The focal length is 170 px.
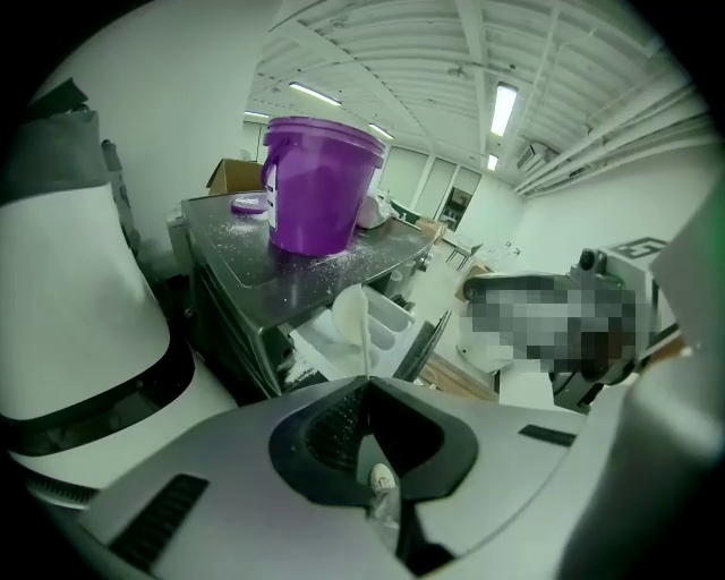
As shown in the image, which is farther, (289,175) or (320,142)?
(289,175)

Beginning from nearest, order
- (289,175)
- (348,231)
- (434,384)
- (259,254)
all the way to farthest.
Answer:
(289,175) < (259,254) < (348,231) < (434,384)

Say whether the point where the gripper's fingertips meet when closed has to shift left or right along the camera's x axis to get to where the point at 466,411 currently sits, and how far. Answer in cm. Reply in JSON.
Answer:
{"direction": "right", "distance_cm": 3.5}

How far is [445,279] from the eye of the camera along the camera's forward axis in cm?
311.9

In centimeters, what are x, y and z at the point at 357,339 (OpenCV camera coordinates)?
(-0.5, 3.3, 11.8)

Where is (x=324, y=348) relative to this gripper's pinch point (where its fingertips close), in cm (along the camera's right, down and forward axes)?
(-5.3, 1.0, 7.7)

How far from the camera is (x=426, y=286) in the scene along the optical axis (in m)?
2.697

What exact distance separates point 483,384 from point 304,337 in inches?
75.38

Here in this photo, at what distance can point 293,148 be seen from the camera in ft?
0.466

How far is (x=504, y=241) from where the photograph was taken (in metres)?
3.846

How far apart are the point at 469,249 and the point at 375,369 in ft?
14.972

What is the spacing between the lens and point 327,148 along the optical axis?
0.145m

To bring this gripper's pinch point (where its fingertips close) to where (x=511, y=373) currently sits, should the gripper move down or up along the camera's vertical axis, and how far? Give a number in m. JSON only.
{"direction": "down", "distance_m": 0.754}

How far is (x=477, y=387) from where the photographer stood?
132.0 centimetres

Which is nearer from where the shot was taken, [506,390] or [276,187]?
[276,187]

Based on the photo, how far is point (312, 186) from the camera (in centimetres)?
17.3

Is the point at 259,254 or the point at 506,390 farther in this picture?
the point at 506,390

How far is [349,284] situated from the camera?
0.205 m

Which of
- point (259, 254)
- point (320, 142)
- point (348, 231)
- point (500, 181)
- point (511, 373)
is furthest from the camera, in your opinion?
point (500, 181)

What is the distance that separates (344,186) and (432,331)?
22.8cm

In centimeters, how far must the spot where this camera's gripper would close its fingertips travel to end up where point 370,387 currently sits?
1.3

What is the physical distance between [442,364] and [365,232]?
1.438 metres

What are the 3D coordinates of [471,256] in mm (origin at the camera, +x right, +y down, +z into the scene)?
(2479, -830, 3539)

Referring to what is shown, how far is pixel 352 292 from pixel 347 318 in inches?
0.80

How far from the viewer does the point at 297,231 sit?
0.210 meters

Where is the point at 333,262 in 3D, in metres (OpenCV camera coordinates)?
(-0.043, -0.042, 0.236)

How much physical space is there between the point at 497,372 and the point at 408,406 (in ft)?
7.232
